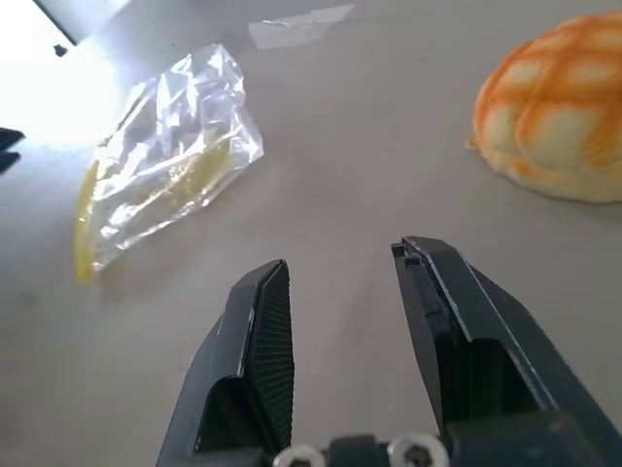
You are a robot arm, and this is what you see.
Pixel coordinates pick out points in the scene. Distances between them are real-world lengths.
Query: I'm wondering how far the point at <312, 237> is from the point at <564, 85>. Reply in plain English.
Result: The distance of the point at <564, 85> from the point at <312, 237> is about 11.4 cm.
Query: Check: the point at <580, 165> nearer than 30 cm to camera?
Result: Yes.
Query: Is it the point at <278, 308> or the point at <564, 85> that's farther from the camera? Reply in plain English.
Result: Of the pair the point at <278, 308> and the point at <564, 85>, the one farther out is the point at <564, 85>.
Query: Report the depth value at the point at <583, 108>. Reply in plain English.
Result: In this image, the depth of the point at <583, 108> is roughly 13.5 cm.
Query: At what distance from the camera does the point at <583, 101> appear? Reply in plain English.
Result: The z-distance from the camera to the point at <583, 101> is 13.6 cm.
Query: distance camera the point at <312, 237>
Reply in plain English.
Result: From the look of it, the point at <312, 237> is 17.5 cm from the camera.
